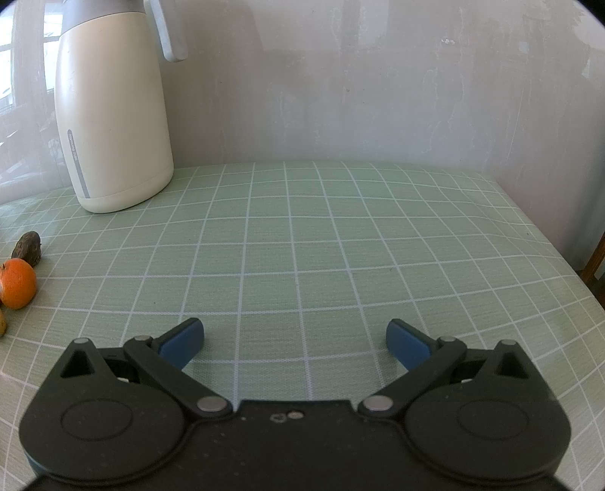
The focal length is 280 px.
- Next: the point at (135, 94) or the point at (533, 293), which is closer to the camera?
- The point at (533, 293)
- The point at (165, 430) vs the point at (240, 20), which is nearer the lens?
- The point at (165, 430)
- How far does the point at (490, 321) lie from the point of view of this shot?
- Roughly 6.0 inches
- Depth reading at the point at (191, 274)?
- Roughly 7.4 inches
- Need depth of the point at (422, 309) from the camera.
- Roughly 6.4 inches
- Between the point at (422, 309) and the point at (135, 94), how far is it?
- Roughly 11.7 inches
